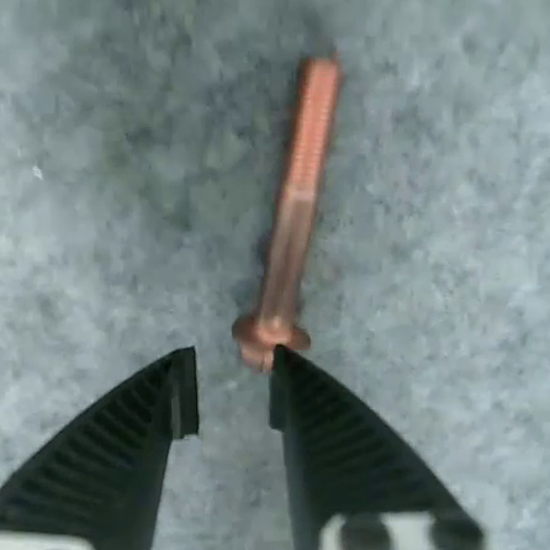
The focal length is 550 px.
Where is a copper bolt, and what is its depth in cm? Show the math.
Pixel: (289, 209)
Edges: (267, 368), (304, 61)
Size in the image = √((304 - 267)² + (368 - 61)²) = 309 px
Physical size ≈ 7.5 cm
Depth = focal length · physical size / size in the image = 550 · 7.5 / 309 = 13.3 cm
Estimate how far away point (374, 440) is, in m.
0.10
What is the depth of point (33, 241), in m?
0.14
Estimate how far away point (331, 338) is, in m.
0.16
